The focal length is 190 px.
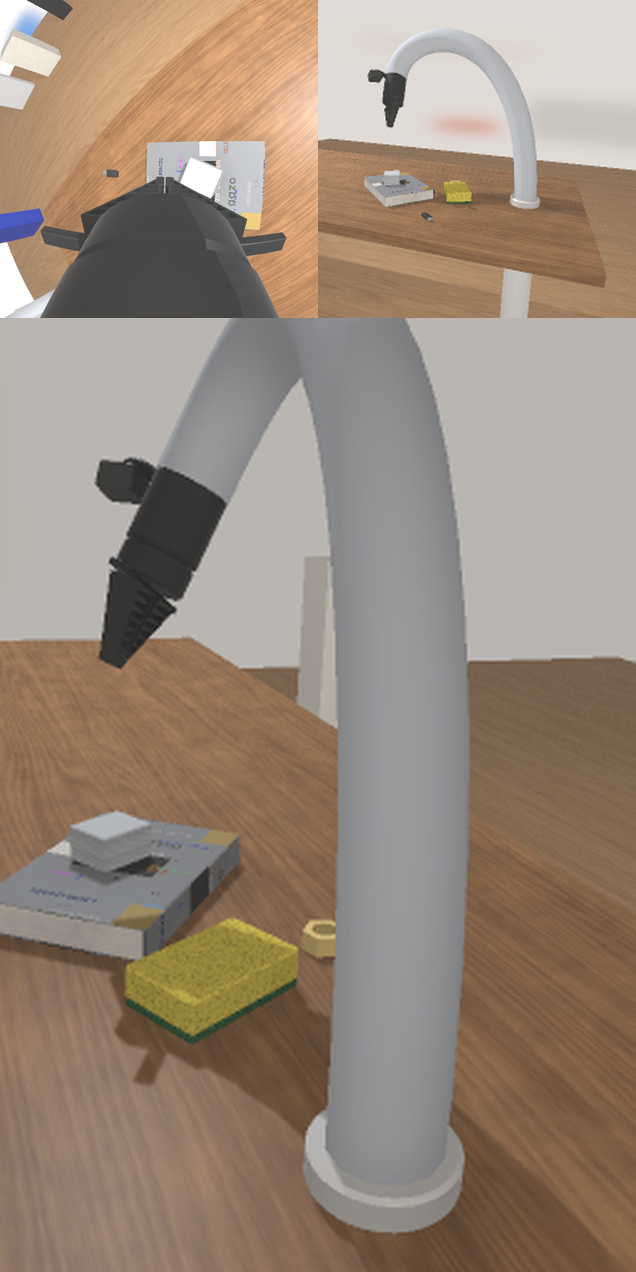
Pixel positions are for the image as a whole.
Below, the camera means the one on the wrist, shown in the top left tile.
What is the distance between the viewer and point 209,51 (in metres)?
0.337

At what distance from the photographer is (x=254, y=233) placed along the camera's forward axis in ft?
0.953

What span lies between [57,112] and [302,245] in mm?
2235

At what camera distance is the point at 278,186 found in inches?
10.85

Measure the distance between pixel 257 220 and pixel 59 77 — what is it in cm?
237.3

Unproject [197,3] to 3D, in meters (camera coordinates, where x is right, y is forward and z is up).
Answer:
(0.298, 1.112, 1.277)

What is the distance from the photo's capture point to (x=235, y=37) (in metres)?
0.309

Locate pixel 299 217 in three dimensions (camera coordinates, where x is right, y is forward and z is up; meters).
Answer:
(0.251, 0.253, -0.105)

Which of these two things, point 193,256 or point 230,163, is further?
point 230,163

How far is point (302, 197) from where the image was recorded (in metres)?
0.253

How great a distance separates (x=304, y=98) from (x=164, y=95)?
288 mm

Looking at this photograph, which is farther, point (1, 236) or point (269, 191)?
point (1, 236)

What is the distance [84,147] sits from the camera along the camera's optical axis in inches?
62.02

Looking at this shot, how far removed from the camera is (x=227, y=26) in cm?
31.6

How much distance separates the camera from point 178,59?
36.9 centimetres

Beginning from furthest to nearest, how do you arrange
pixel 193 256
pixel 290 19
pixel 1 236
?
1. pixel 1 236
2. pixel 290 19
3. pixel 193 256

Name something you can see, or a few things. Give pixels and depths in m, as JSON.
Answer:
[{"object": "block", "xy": [202, 177], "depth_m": 0.278}, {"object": "plug", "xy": [110, 173], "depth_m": 0.433}, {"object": "book", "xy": [225, 156], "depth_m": 0.294}]

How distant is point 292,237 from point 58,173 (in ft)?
6.581
